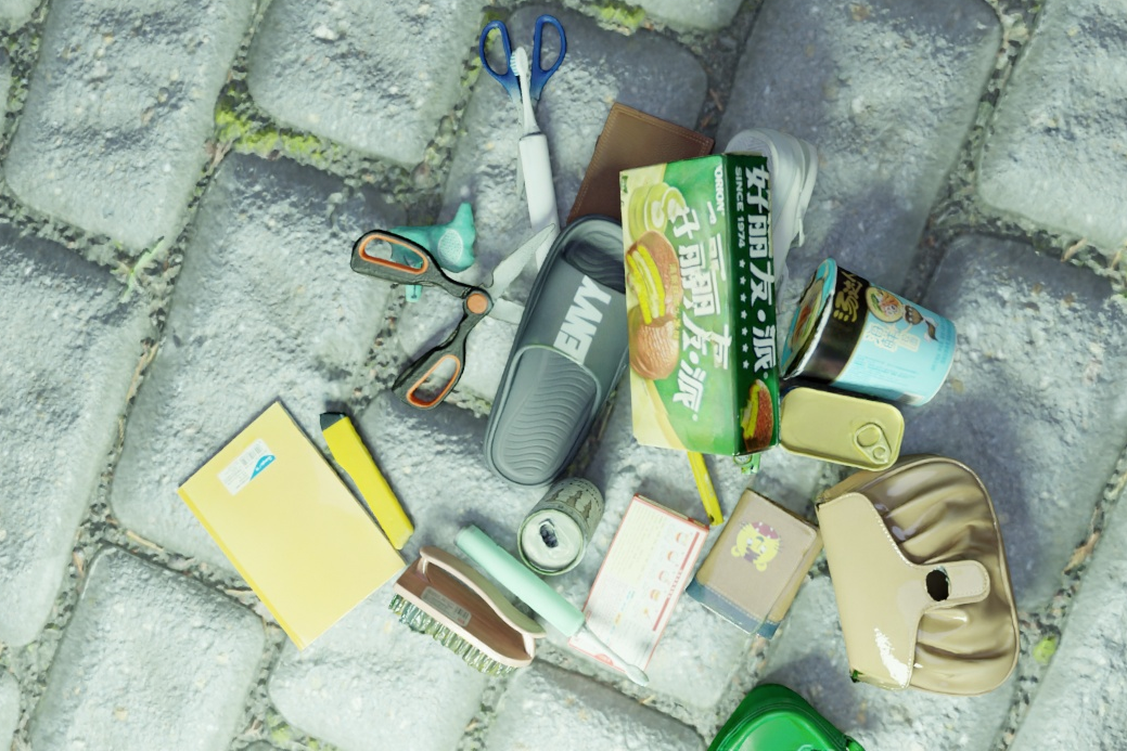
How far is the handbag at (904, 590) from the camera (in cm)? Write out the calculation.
Edges: (912, 455), (964, 696)
Actual size parallel to the image plane: about 21.1 cm
Apparent size = sqrt((964 - 912)^2 + (696 - 455)^2) = 247 px
Focal length: about 1000 px
Depth = focal length * actual size / apparent size = 1000 * 21.1 / 247 = 85.4 cm
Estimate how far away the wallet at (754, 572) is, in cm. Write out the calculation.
Edges: (790, 511), (726, 619)
Actual size parallel to the image plane: about 11.4 cm
Apparent size = sqrt((790 - 726)^2 + (619 - 511)^2) = 126 px
Depth = focal length * actual size / apparent size = 1000 * 11.4 / 126 = 90.5 cm
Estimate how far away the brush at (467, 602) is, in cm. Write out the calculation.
Edges: (402, 572), (532, 659)
Actual size parallel to the image plane: about 14.7 cm
Apparent size = sqrt((532 - 402)^2 + (659 - 572)^2) = 156 px
Depth = focal length * actual size / apparent size = 1000 * 14.7 / 156 = 94.2 cm
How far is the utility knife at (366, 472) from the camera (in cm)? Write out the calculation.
Edges: (325, 412), (404, 544)
Actual size parallel to the image plane: about 14.9 cm
Apparent size = sqrt((404 - 325)^2 + (544 - 412)^2) = 154 px
Depth = focal length * actual size / apparent size = 1000 * 14.9 / 154 = 96.8 cm
